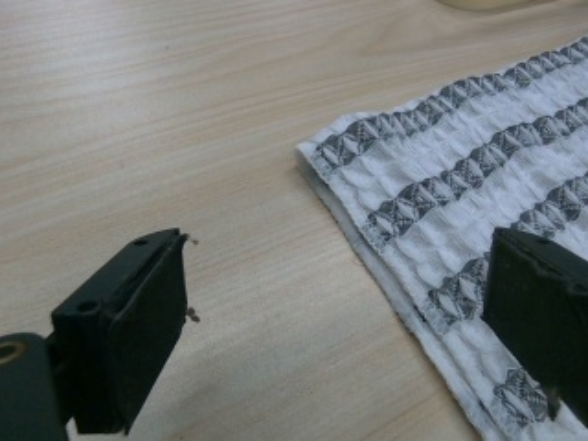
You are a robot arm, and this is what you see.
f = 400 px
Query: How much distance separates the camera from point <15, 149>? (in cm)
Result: Somewhere near 16 cm.
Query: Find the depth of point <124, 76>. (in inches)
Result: The depth is 7 in.
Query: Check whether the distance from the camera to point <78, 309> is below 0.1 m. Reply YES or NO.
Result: YES
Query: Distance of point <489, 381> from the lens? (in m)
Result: 0.12 m, roughly.
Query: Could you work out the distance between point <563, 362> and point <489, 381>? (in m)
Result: approx 0.06 m
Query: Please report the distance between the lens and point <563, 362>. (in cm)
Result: Point <563, 362> sits about 7 cm away.
